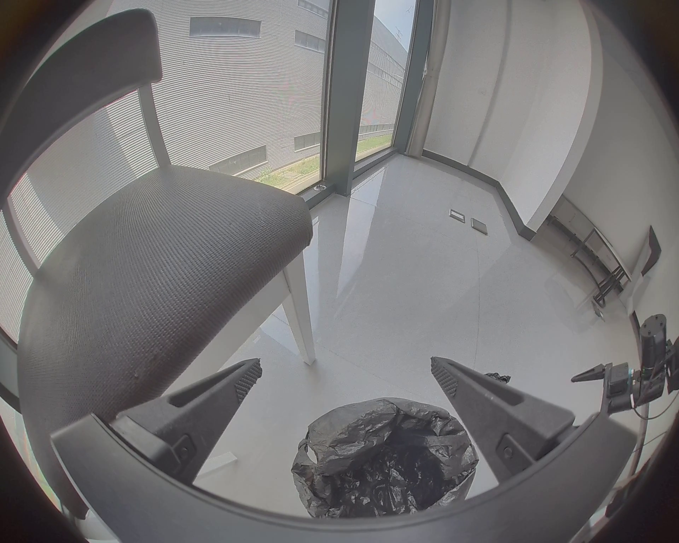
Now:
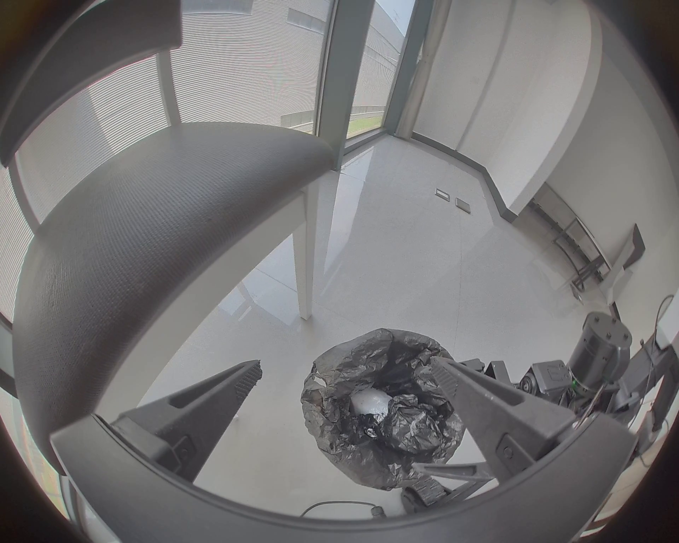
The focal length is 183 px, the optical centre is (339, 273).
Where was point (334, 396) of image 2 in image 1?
[325, 473]
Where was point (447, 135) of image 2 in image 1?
[458, 151]
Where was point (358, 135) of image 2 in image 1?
[367, 156]
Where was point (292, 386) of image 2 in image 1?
[292, 430]
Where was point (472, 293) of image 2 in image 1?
[492, 326]
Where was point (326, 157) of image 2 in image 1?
[297, 227]
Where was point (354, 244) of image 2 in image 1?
[364, 277]
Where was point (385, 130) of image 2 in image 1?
[395, 149]
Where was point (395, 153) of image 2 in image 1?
[407, 173]
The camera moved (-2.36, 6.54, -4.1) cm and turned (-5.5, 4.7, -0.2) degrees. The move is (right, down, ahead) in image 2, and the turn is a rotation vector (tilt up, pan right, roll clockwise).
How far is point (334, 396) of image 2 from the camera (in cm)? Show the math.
In image 1: (325, 473)
Lens distortion: too large to triangulate
Depth by eye ≈ 21.2 cm
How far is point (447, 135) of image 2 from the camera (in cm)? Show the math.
In image 1: (458, 151)
Lens distortion: too large to triangulate
Depth by eye ≈ 179.2 cm
